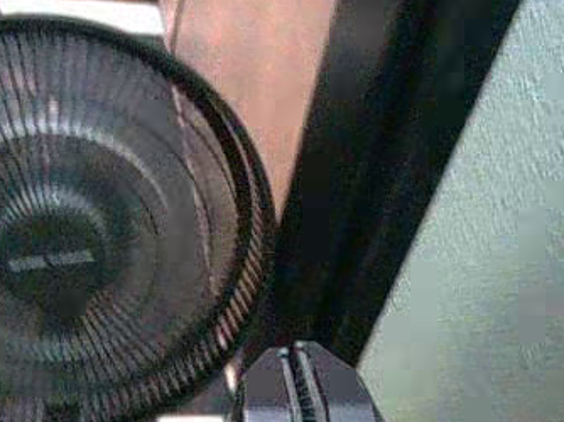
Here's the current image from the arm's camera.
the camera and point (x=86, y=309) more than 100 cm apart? no
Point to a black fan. (x=29, y=228)
